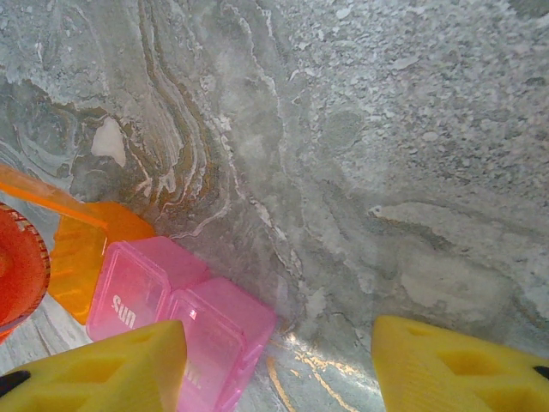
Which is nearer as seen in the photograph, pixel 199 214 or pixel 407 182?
pixel 407 182

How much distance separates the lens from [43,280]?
0.342 ft

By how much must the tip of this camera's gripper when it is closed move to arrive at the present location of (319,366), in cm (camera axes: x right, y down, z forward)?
(1.3, 1.4, 1.0)

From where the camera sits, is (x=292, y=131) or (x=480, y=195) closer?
(x=480, y=195)

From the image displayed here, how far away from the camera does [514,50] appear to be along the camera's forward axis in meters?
0.077

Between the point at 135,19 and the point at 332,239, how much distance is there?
0.366 feet

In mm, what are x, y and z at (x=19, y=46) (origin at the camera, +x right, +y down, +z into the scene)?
(-125, -78, 162)

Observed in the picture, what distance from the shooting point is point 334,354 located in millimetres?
101

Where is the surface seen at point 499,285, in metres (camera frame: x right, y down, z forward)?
(0.055, 0.019, 0.081)

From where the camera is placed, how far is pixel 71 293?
12.2 cm

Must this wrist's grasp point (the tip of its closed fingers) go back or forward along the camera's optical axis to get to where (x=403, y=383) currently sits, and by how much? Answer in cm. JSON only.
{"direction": "back", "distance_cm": 2.0}

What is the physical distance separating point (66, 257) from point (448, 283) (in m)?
0.128

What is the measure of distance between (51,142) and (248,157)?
0.352 ft

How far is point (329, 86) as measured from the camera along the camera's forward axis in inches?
3.78

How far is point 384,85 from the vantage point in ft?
0.294

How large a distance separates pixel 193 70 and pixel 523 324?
0.401 feet

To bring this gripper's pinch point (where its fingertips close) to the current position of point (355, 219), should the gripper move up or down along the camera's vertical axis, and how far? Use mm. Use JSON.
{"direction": "up", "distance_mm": 32}

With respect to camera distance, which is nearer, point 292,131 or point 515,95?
point 515,95

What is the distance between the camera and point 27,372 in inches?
2.52

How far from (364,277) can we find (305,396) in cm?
4.4

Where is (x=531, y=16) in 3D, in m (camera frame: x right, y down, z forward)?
(0.058, -0.043, 0.075)

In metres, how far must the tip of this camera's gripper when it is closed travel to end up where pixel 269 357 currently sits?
0.023

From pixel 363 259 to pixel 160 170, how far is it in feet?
0.264

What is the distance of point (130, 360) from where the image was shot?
0.069 m

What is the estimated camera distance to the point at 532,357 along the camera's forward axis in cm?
6.6
